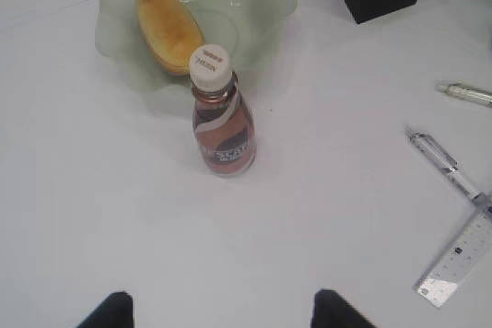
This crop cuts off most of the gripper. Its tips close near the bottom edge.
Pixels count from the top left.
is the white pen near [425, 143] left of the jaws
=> no
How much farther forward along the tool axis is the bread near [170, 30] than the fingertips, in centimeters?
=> 40.6 cm more.
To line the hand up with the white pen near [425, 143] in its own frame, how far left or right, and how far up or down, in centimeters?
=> It's 20.8 cm right and 3.5 cm down in the gripper's frame.
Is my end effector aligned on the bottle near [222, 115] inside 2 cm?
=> yes
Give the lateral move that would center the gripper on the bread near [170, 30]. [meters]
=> Maybe 0.050 m left.
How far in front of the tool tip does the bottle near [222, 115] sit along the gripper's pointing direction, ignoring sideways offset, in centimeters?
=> 27.7 cm more.
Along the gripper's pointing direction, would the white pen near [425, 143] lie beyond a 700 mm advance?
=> no
